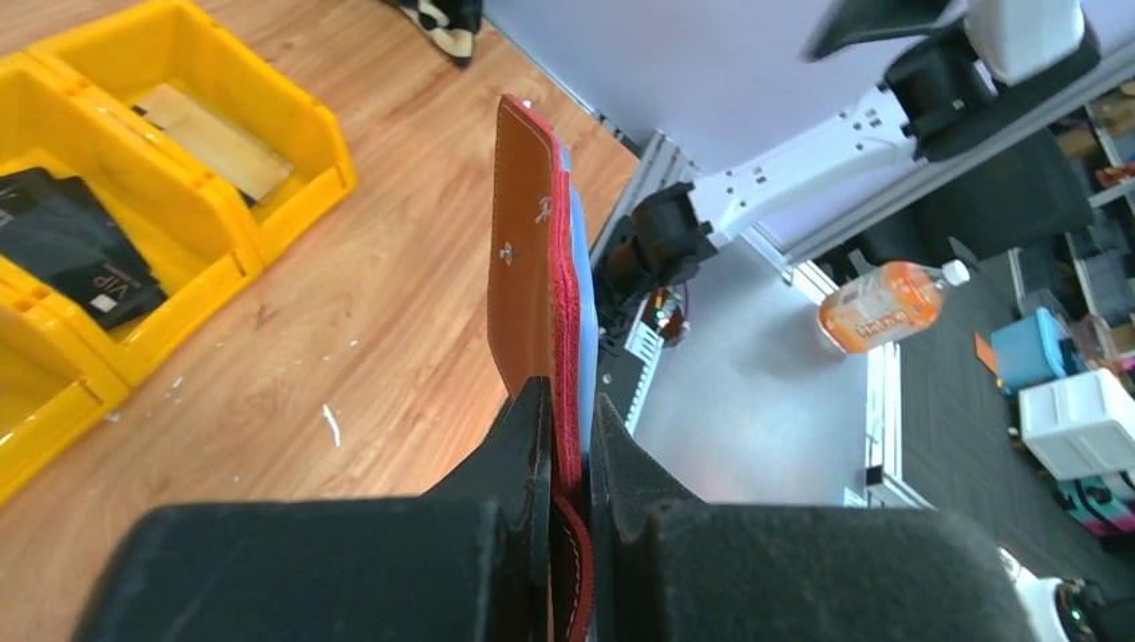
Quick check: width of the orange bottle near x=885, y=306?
About 4 inches
